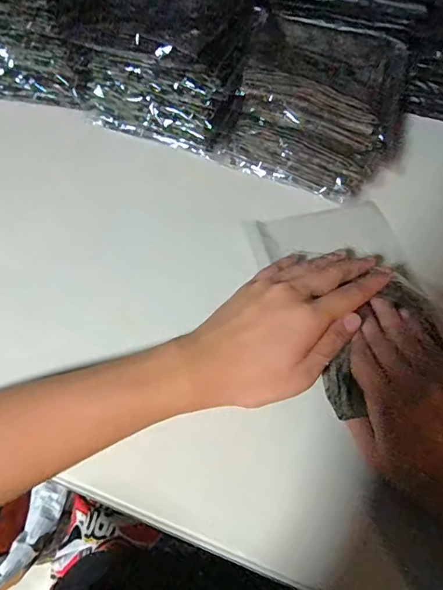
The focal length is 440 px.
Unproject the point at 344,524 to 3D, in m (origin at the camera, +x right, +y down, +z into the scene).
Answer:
(0.091, 0.171, 0.324)

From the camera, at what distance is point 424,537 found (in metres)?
0.31

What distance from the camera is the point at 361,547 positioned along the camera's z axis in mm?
318

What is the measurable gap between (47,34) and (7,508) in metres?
0.81

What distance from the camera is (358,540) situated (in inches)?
12.57

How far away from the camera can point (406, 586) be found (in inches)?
12.00

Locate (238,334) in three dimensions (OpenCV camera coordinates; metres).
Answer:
(0.012, 0.028, 0.307)

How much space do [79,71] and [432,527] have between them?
1.563ft

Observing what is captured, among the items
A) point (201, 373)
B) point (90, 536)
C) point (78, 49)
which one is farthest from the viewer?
point (90, 536)

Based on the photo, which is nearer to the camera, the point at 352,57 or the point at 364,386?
the point at 364,386

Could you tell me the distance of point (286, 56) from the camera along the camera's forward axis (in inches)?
15.32

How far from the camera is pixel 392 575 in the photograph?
30.9cm

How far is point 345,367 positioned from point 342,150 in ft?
0.64

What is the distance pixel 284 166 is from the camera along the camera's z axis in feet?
1.34

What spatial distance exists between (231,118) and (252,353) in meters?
0.22

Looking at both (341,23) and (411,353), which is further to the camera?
(341,23)

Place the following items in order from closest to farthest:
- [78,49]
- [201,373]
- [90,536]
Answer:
1. [201,373]
2. [78,49]
3. [90,536]

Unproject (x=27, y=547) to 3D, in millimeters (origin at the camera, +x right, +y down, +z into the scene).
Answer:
(-246, 321, 552)

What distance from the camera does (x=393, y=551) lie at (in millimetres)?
313

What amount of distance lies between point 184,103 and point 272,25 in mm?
116

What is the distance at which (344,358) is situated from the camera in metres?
0.33

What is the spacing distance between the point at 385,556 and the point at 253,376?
164mm
